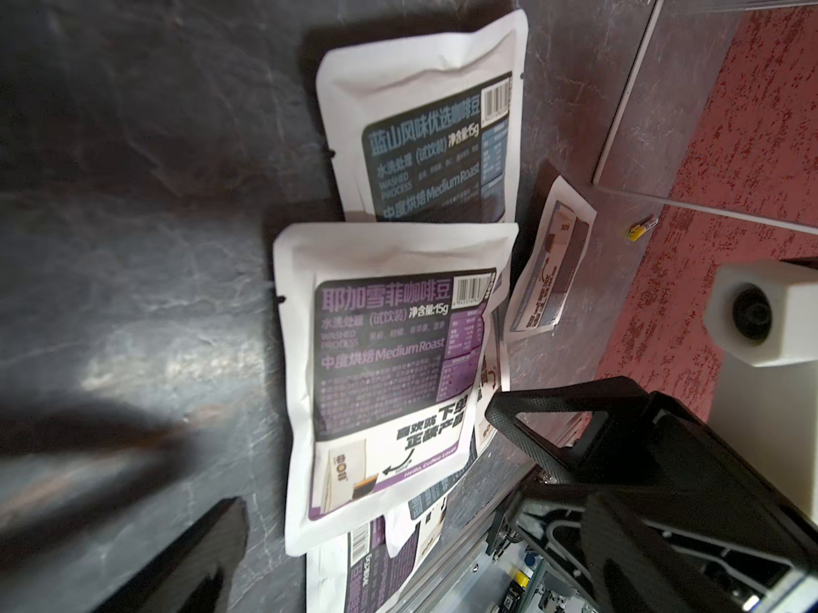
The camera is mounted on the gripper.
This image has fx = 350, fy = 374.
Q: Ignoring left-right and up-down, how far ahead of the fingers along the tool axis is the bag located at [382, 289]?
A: Roughly 1.8in.
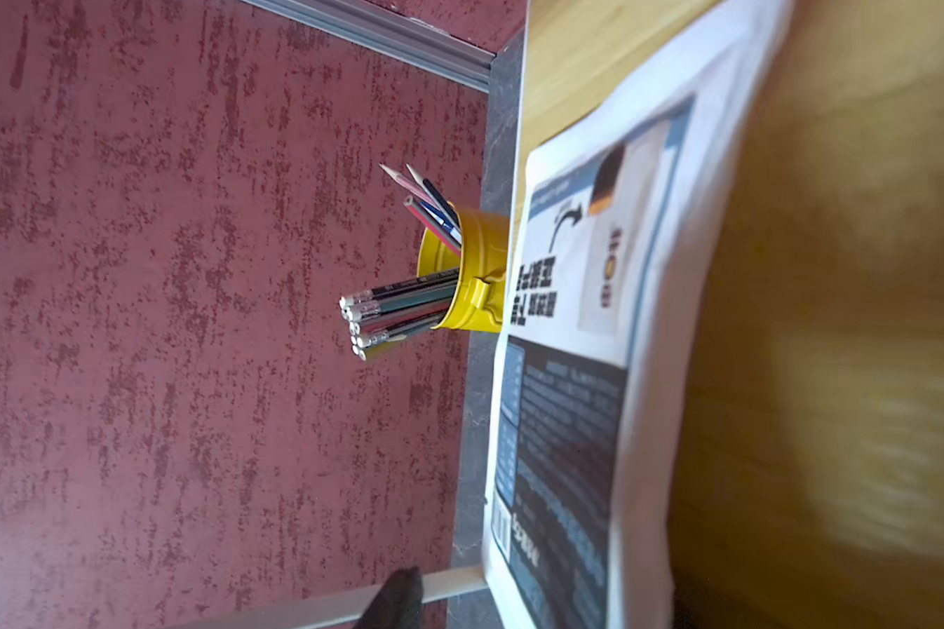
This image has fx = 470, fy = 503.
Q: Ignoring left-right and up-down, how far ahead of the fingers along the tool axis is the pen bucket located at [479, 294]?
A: Roughly 9.6in.
